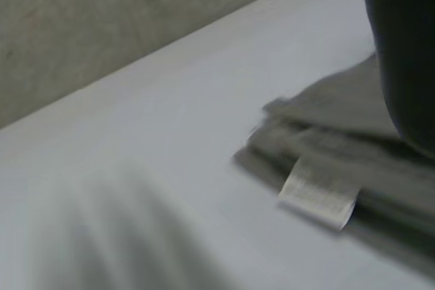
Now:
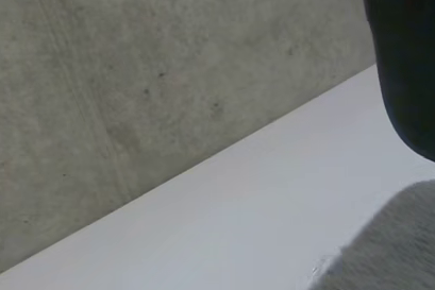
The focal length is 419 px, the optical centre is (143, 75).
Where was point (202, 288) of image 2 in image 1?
[220, 99]
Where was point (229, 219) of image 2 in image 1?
[245, 54]
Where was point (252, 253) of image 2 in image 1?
[267, 73]
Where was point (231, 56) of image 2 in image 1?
out of view
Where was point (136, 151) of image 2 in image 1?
[157, 6]
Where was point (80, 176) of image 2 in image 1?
[103, 28]
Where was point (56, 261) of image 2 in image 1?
[85, 99]
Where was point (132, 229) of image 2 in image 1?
[154, 71]
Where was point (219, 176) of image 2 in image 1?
[237, 27]
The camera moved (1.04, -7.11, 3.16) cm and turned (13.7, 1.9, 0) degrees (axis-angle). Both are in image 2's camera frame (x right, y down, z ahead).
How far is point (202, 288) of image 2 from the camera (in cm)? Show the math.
In image 1: (220, 99)
Lens distortion: small
With the camera's turn undone = (220, 99) rotated by (-13.7, -1.9, 0) degrees = (209, 202)
Parallax in y = 202 − 288 = -86 px
Pixels from centre = 202 − 75 = 127 px
Depth = (focal length × move down − pixels from centre × move ahead) ÷ parallax = (419 × (-7.11) − 127 × 3.16) ÷ (-86) = (-2979.09 − 401.32) ÷ (-86) = -3380.41 ÷ (-86) = 39.3 cm
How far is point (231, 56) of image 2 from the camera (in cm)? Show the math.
In image 1: out of view, so can't triangulate
Depth by eye ≈ 76.8 cm
